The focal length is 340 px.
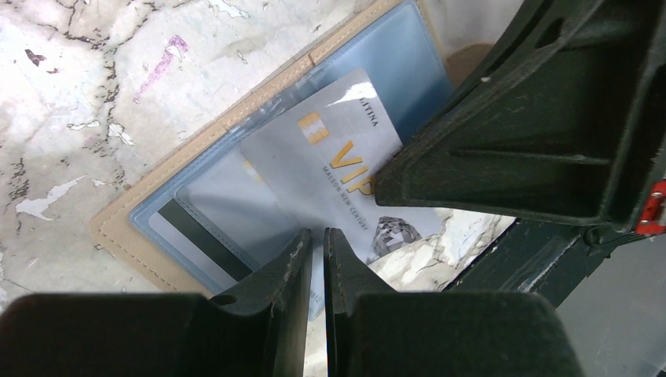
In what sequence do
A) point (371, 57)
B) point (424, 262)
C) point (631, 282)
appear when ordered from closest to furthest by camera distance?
point (371, 57), point (424, 262), point (631, 282)

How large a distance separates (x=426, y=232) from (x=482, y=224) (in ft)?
0.241

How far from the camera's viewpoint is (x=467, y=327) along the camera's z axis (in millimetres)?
32

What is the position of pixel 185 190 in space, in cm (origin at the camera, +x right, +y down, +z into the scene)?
(-5.7, -0.1, 12.8)

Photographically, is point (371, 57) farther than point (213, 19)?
Yes

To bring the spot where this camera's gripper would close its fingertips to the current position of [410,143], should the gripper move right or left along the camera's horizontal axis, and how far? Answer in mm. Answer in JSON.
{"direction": "right", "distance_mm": 36}

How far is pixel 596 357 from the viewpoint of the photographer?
388 mm

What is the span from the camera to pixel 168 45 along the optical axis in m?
0.113

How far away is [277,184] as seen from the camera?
140mm

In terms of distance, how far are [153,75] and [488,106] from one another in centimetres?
11.3

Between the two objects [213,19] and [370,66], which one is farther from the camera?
[370,66]

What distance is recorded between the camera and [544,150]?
0.115 metres

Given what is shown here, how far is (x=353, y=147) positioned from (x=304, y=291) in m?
0.061

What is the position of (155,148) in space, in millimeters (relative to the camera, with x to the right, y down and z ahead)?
(-64, -16, 120)

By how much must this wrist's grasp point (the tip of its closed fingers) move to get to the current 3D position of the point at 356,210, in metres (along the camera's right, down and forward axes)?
(0.016, -0.010, 0.006)

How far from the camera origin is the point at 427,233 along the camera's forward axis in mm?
167

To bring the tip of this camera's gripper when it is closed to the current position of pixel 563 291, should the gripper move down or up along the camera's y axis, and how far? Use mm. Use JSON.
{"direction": "down", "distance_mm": 69}

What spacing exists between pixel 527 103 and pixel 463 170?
3.1cm

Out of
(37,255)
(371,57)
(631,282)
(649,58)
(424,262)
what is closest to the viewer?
(649,58)

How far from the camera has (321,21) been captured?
0.134m

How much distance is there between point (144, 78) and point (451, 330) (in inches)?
4.78

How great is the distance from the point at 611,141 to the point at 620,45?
0.028 metres

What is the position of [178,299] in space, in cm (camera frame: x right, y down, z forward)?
(-1.6, 1.1, 3.4)

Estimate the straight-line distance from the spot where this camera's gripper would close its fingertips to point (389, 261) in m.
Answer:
0.060

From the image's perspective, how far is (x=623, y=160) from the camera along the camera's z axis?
104 mm

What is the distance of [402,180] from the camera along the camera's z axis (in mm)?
133

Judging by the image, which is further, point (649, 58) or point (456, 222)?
point (456, 222)
